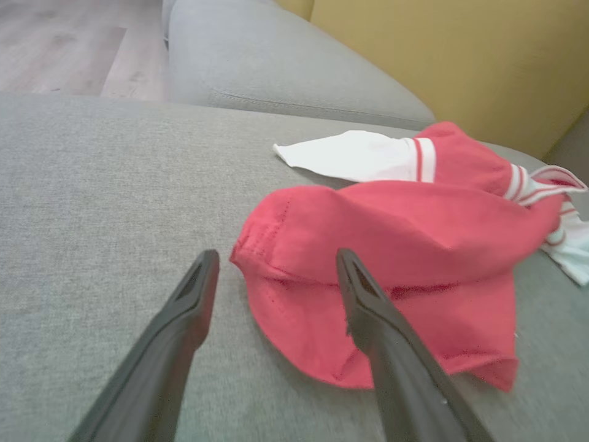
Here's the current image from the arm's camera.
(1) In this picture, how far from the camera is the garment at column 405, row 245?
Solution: Roughly 6 in
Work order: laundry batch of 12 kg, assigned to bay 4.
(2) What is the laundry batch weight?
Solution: 12 kg
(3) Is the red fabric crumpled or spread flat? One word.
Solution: Crumpled
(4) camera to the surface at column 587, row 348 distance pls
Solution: Roughly 8 in
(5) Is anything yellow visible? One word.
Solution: Yes
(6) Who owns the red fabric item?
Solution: I can't tell from the photo who owns it.
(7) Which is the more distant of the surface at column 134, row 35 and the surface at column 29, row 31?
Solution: The surface at column 134, row 35
